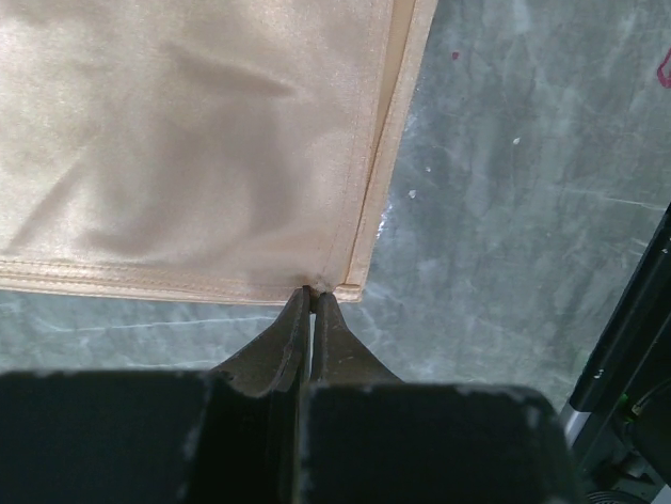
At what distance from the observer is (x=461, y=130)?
15.7 centimetres

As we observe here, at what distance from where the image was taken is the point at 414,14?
0.441 ft

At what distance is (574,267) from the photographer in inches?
7.56

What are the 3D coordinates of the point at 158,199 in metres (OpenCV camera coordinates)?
(-0.065, -0.019, 0.153)

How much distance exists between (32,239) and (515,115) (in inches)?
7.41

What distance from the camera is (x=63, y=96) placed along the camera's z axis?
13.5 cm

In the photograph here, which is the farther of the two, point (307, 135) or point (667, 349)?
point (667, 349)

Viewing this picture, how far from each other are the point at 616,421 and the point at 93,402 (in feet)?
0.903

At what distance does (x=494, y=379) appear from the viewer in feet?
0.720

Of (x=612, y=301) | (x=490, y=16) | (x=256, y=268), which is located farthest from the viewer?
(x=612, y=301)

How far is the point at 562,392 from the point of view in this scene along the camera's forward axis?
9.08 inches

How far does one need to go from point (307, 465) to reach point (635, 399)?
0.256 metres

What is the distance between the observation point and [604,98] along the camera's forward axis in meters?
0.157

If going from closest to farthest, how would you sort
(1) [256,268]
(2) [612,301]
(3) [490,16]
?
(3) [490,16] → (1) [256,268] → (2) [612,301]

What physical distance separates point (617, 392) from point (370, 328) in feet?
0.486

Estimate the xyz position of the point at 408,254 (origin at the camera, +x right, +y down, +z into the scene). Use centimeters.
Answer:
(3.1, 0.1, 17.8)

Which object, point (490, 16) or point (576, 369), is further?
point (576, 369)

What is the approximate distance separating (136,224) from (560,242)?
0.178 meters

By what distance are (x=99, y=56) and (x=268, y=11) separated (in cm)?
5.5

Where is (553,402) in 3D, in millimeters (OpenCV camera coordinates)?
(123, 84, 233)

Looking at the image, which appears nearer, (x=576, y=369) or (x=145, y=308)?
(x=145, y=308)

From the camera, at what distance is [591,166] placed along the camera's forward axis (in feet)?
0.555

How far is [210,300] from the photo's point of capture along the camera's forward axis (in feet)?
0.575
